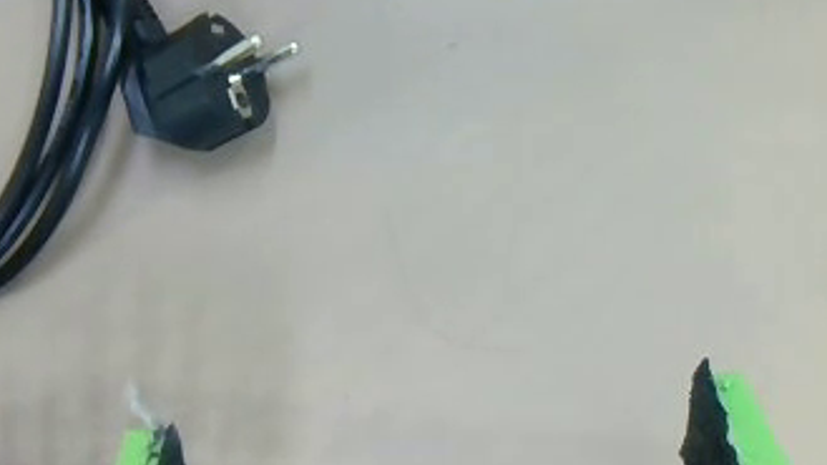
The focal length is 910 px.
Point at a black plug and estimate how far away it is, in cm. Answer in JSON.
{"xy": [197, 84], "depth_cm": 25.3}
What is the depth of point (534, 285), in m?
0.279
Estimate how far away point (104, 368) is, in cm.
28.6
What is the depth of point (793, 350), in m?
0.277
